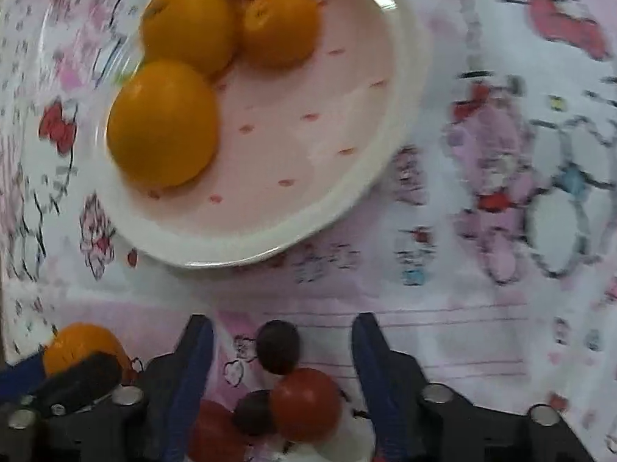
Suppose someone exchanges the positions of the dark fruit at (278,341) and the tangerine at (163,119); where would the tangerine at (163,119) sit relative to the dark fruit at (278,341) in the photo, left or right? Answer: right
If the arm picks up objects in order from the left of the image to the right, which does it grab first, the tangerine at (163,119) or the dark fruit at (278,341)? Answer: the tangerine
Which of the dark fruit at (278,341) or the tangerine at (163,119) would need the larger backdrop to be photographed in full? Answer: the tangerine
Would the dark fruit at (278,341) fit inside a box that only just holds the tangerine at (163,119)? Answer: yes
